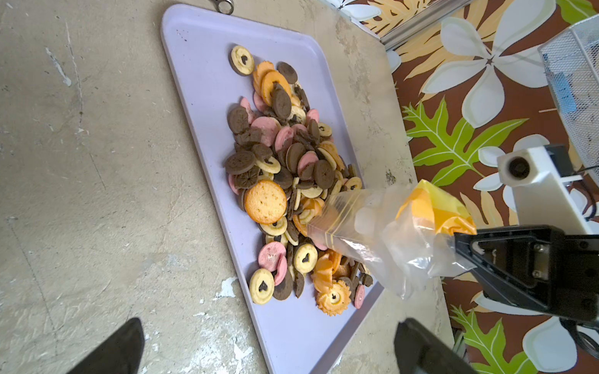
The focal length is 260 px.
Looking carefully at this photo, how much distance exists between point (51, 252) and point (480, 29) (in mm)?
832

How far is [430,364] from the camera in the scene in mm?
82

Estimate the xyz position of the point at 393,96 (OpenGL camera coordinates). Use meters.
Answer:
(0.226, 0.207, -0.663)

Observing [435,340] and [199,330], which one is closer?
[435,340]

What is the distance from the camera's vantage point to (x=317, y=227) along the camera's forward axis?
0.277 metres

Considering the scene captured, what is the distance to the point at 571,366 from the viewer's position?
57.4 cm

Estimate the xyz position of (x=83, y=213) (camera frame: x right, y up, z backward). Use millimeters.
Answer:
(-145, -17, -158)

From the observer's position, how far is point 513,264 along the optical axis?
0.249m

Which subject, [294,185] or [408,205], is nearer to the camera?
[408,205]

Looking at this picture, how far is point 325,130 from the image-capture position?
361mm

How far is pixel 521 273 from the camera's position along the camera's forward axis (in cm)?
24.2

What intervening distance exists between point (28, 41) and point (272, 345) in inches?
11.66

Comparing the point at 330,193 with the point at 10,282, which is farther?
the point at 330,193

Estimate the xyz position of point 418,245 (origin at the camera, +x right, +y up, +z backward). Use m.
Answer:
(0.094, -0.045, -0.219)

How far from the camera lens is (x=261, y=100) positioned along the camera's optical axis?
29.4 cm

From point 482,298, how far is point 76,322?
78.7 cm

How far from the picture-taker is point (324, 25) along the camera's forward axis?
47.0 centimetres

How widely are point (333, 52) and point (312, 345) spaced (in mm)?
439

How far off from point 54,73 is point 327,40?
0.413m

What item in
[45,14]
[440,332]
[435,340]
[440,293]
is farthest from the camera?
[440,293]

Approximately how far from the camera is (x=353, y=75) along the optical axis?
20.50 inches

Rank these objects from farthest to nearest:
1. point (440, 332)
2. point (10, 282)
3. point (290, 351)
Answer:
point (440, 332)
point (290, 351)
point (10, 282)
